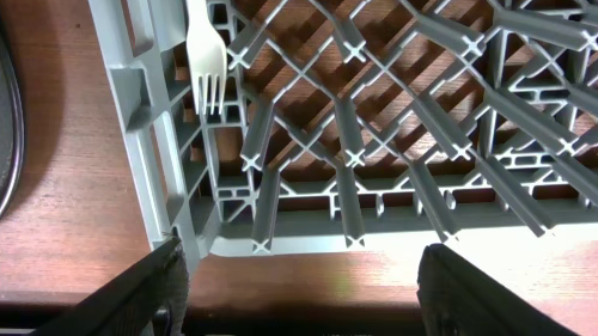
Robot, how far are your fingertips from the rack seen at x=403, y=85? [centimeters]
18.7
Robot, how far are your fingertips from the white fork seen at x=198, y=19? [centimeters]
17.8
